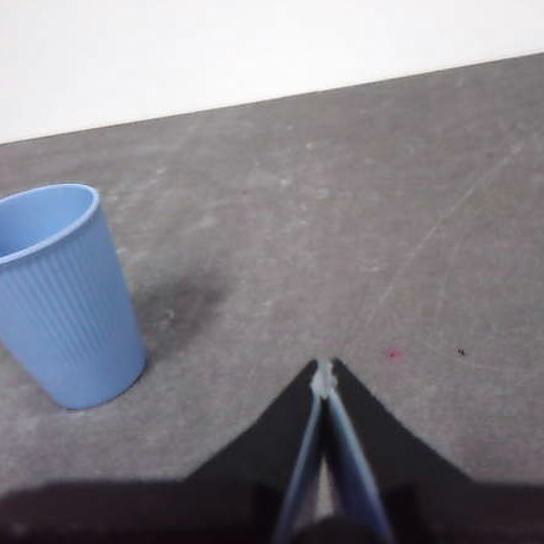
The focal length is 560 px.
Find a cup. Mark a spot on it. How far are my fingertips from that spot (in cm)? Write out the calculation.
Where the fingertips would meet: pixel (324, 373), depth ~ 13.4 cm
Cup: pixel (30, 260), depth ~ 24.9 cm
Ahead = object depth - fingertip depth = 24.9 - 13.4 = 11.5 cm
Right of the fingertips ~ -13.0 cm
Down from the fingertips ~ -2.8 cm
Distance = sqrt(ahead**2 + right**2 + down**2) = sqrt(11.5**2 + (-13.0)**2 + (-2.8)**2) = 17.6 cm
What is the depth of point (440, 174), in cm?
46.7
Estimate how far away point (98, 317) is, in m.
0.28
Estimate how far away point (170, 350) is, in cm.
34.3
